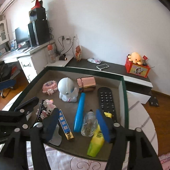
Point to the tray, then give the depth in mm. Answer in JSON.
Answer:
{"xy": [124, 94], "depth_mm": 188}

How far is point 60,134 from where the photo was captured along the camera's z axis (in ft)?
0.494

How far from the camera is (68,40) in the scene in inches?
40.08

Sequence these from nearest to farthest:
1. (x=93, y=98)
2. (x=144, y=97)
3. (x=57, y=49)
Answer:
(x=93, y=98) → (x=144, y=97) → (x=57, y=49)

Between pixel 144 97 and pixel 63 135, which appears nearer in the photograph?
pixel 63 135

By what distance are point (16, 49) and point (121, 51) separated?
1942 millimetres

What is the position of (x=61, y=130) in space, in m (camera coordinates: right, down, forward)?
(-0.051, 0.104, 0.157)

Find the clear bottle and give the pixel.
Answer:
(89,123)

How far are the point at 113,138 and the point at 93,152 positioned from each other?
0.095 m

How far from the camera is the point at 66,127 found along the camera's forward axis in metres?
0.149

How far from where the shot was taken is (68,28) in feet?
2.965

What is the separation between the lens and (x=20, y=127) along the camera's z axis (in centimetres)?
6.4

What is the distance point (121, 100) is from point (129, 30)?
1025 mm

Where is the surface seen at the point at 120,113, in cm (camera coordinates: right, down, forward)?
(9.2, 6.9, 18.3)

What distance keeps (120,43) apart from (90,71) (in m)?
0.930

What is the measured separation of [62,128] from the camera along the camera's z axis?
0.479ft

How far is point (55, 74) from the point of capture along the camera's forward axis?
0.937 feet

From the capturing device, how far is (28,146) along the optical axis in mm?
115

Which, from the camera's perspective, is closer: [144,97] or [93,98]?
[93,98]
